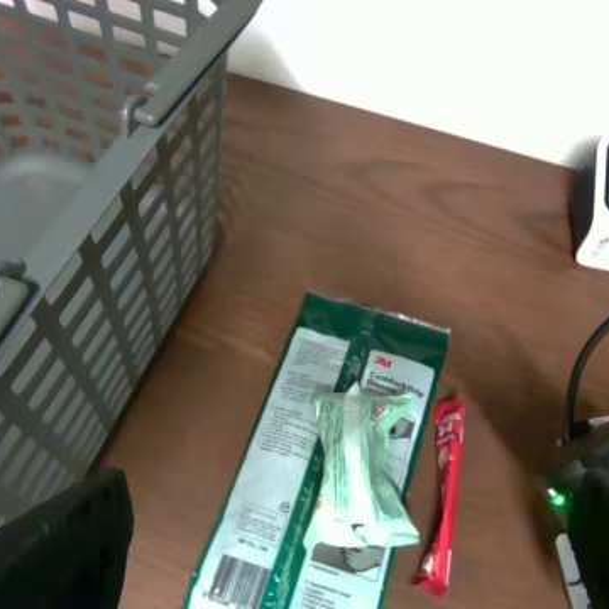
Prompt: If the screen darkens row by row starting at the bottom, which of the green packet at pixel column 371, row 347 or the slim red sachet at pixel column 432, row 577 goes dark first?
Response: The slim red sachet

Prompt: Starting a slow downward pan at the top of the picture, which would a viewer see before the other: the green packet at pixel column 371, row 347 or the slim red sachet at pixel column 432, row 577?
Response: The green packet

